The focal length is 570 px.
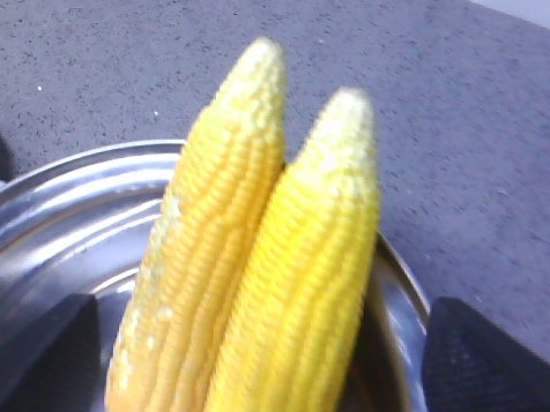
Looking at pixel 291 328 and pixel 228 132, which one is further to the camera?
pixel 228 132

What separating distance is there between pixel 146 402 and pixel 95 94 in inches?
13.26

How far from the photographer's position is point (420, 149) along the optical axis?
0.430m

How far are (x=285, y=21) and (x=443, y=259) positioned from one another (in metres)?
0.265

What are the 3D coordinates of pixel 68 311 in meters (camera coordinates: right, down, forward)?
(-0.038, 0.019, 0.106)

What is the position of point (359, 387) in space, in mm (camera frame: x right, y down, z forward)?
(37, 80, 256)

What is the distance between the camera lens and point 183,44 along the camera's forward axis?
0.514 metres

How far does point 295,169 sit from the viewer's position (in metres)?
0.204

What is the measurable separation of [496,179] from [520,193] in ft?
0.061

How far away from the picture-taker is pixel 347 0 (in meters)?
0.526

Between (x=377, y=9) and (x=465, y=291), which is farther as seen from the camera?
(x=377, y=9)

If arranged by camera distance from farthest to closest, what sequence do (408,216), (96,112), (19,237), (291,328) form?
(96,112)
(408,216)
(19,237)
(291,328)

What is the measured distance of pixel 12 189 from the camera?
27.2 centimetres

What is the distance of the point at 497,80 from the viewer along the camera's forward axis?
458 mm

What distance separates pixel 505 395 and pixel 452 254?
305 mm

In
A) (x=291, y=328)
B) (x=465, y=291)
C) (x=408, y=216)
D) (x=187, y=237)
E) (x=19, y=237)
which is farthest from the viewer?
(x=408, y=216)

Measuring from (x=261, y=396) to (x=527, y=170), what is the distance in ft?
0.991

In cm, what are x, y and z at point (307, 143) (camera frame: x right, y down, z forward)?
(1.2, -2.3, 20.8)

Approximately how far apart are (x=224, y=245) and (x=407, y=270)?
0.081m

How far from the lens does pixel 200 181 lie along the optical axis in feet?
0.697

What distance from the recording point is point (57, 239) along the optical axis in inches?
10.79

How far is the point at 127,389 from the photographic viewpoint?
0.726 ft

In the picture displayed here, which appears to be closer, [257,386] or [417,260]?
[257,386]
